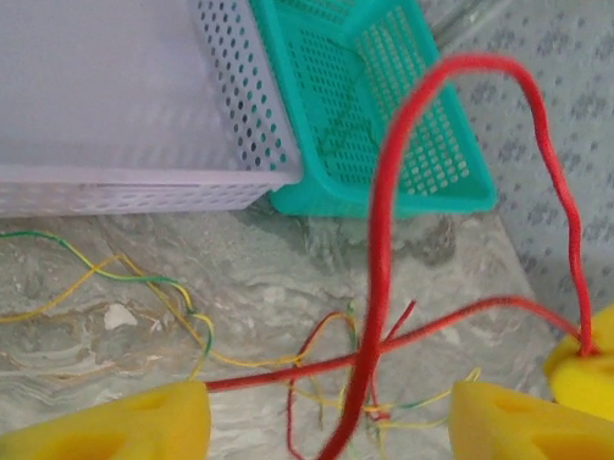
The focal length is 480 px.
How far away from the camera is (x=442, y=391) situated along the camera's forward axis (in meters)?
0.49

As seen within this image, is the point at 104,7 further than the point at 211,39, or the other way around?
the point at 211,39

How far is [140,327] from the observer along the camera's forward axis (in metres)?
0.34

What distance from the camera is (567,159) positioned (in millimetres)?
715

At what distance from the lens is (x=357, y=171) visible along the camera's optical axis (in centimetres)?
55.5

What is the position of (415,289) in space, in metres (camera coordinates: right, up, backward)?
(0.122, -0.067, -0.535)

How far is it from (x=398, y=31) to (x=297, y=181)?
341 millimetres

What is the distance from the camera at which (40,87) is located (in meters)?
0.37

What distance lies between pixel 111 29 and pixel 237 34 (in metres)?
0.11

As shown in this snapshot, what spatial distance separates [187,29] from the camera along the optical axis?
1.591 ft

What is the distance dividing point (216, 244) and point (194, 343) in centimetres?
8.7

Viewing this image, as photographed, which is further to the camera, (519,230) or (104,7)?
(519,230)

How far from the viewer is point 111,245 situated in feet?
1.16

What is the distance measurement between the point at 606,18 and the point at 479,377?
53.8 centimetres

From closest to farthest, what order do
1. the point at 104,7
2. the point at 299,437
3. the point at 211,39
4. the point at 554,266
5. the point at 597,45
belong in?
the point at 299,437
the point at 104,7
the point at 211,39
the point at 597,45
the point at 554,266

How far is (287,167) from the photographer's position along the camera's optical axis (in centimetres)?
38.8

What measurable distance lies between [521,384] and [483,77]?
20.06 inches

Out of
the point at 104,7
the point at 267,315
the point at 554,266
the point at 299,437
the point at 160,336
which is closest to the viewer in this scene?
the point at 160,336

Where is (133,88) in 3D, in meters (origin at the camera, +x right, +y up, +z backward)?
(-0.150, 0.123, -0.418)

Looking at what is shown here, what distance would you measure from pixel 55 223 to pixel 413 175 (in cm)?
39.2

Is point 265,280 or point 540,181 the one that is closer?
point 265,280

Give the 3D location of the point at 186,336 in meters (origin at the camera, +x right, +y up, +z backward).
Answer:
(-0.089, -0.079, -0.358)

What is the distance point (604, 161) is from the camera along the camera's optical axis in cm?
67.6
